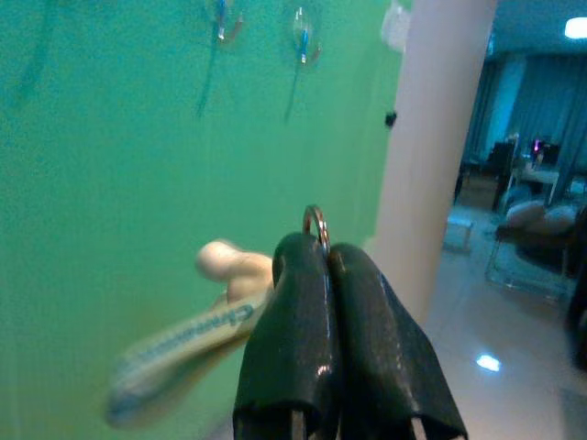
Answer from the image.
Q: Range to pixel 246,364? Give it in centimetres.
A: About 6.2 cm
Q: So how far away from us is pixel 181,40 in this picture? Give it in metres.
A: About 0.213 m
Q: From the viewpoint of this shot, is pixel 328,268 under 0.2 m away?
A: Yes
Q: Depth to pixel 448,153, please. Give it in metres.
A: About 0.899 m
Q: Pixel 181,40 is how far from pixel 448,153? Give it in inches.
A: About 32.1 in
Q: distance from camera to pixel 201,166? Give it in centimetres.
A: About 24.6 cm
